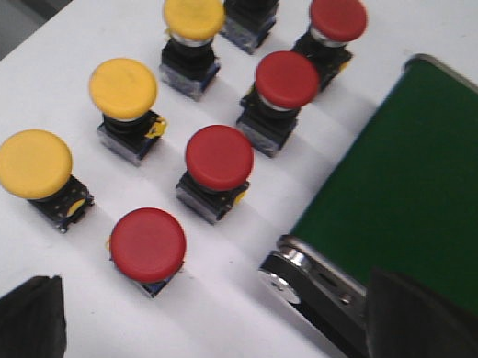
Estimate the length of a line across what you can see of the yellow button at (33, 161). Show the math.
Real size ~ 3.7 cm
Endpoints: (33, 129), (33, 198)
Apparent size = 198 - 129 = 69 px
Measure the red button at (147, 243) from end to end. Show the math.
Real size ~ 3.8 cm
Endpoints: (147, 207), (147, 283)
Apparent size = 283 - 207 = 76 px
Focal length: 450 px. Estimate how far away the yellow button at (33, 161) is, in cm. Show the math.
Distance = focal length * real size / apparent size = 450 * 3.7 / 69 = 24.1 cm
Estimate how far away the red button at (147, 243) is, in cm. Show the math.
Distance = focal length * real size / apparent size = 450 * 3.8 / 76 = 22.5 cm
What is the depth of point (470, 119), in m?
0.28
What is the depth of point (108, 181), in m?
0.31
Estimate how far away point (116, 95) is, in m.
0.25
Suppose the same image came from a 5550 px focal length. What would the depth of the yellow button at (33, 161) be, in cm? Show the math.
Distance = focal length * real size / apparent size = 5550 * 3.7 / 69 = 297.6 cm
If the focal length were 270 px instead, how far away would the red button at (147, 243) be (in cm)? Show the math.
Distance = focal length * real size / apparent size = 270 * 3.8 / 76 = 13.5 cm
